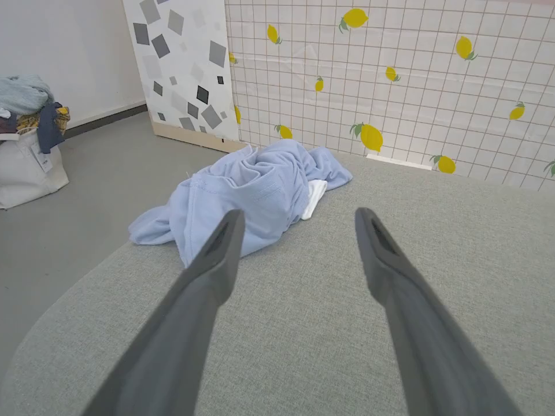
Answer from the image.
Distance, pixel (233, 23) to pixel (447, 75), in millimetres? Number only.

725

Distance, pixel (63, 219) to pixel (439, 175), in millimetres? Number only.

1119

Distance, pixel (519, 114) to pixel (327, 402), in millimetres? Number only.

918

